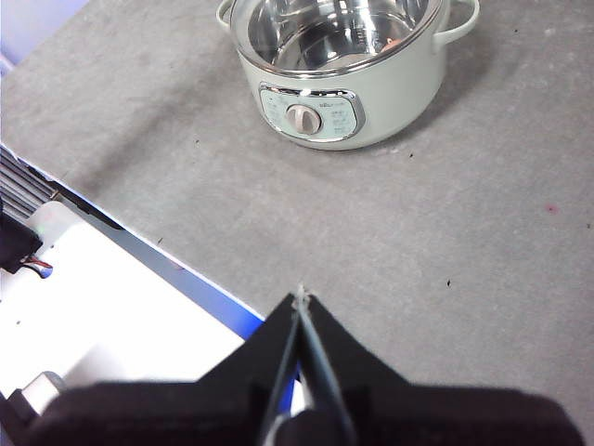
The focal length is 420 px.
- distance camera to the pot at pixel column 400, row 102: 45.2 centimeters.
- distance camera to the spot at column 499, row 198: 44.5 centimeters.
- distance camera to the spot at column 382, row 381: 8.1 centimeters.
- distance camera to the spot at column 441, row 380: 37.7 centimeters.
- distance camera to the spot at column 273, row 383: 8.0 centimeters.
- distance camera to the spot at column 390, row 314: 41.5 centimeters.
